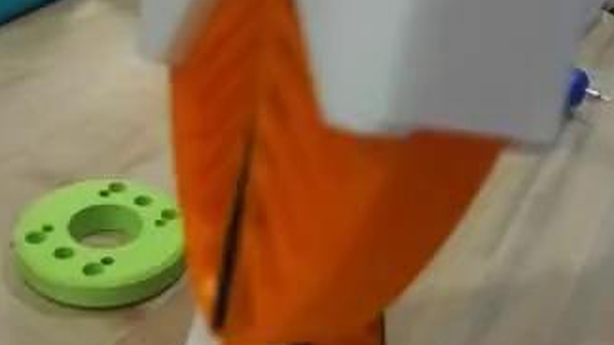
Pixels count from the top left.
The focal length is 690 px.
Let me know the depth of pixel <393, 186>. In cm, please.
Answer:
~11.0 centimeters
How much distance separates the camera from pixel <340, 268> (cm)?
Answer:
~11.9 centimeters
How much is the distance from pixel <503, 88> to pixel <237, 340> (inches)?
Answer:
~2.9 inches
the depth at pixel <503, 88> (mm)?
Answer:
~104 millimeters
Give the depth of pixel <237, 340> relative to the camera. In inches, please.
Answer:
~5.5 inches
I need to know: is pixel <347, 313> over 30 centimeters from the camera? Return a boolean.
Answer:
false
